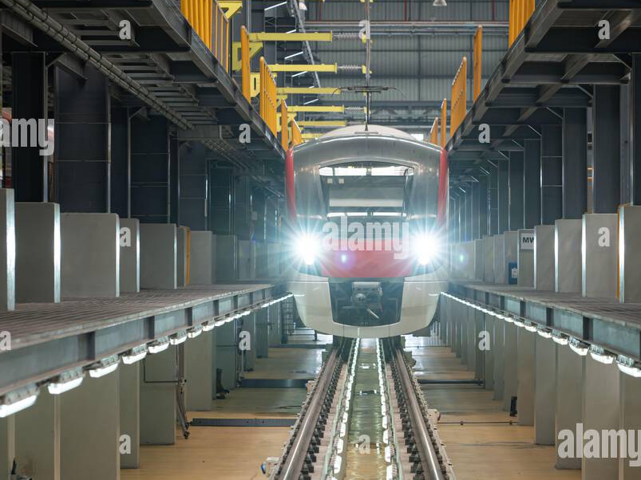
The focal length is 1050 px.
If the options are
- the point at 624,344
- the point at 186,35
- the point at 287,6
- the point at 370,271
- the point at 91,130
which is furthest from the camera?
the point at 287,6

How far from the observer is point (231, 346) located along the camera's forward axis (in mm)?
22289

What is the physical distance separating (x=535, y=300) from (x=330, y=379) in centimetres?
817

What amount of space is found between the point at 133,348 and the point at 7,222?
4.86 ft

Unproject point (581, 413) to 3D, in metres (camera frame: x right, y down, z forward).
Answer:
(3.43, 2.28, 13.65)

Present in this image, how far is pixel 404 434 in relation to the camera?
13.3 meters

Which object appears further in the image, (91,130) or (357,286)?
(357,286)

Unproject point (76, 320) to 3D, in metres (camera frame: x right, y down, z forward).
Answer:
(-1.83, 0.61, 7.98)

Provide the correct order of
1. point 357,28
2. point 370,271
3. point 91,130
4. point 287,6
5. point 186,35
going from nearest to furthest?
point 186,35 < point 91,130 < point 370,271 < point 287,6 < point 357,28

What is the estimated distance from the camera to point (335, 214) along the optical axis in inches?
646

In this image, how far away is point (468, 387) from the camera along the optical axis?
22.7 metres

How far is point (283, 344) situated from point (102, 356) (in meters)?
26.4

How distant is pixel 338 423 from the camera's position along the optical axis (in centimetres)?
1407

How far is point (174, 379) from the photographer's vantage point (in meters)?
16.1

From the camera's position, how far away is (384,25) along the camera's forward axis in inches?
1288

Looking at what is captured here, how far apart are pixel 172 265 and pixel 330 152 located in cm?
316

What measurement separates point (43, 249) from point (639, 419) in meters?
6.28

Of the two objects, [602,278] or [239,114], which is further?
[239,114]

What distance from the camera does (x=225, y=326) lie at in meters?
21.6

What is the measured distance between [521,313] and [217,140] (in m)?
8.52

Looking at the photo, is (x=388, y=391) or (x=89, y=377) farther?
(x=388, y=391)

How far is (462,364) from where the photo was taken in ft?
91.8

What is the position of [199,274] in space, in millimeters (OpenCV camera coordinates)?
(-2283, 658, 19949)
